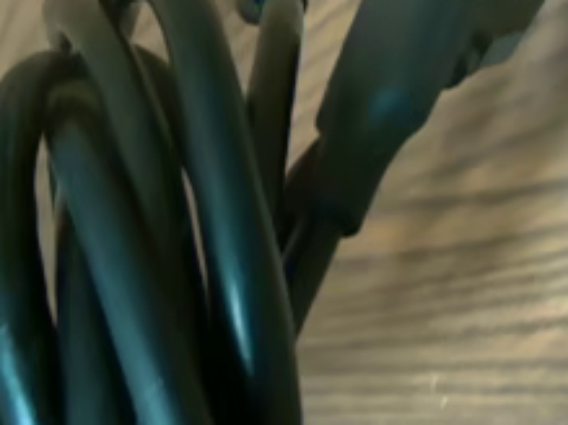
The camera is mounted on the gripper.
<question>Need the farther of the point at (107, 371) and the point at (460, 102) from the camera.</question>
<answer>The farther one is the point at (460, 102).</answer>
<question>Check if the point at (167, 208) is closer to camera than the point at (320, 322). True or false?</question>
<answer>true</answer>
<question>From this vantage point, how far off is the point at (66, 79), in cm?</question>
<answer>Looks like 8.4 cm.</answer>
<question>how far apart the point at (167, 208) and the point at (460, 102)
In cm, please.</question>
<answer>I'd say 14.3 cm.</answer>
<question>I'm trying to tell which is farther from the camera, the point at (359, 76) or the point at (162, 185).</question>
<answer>The point at (359, 76) is further.</answer>
